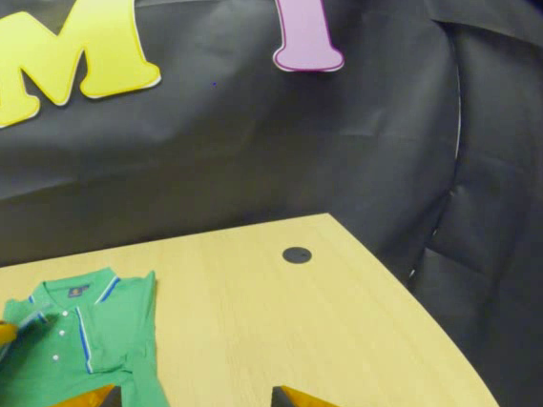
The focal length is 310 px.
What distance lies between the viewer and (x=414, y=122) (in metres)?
0.649

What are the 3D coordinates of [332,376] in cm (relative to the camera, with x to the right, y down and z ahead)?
(8.5, 22.1, 30.3)

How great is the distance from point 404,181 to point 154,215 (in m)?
0.592

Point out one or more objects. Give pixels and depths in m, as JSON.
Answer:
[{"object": "shirt", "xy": [80, 355], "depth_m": 0.301}]

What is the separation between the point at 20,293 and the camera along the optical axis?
41.4 cm

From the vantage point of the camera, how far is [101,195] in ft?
1.738

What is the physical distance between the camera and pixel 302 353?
0.338 m

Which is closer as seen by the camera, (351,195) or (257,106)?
(257,106)

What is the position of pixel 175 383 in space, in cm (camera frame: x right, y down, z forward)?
(-10.3, 23.6, 28.3)

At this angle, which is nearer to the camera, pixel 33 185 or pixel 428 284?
pixel 33 185

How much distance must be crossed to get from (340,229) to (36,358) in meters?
0.627

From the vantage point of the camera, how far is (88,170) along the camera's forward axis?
0.501m

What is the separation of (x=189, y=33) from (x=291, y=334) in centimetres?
58.6

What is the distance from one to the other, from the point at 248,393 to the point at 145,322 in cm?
19.1

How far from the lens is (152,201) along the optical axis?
0.571m

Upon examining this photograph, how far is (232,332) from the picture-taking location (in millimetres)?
373

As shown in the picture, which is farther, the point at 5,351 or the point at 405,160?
the point at 405,160

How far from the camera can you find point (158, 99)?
498mm
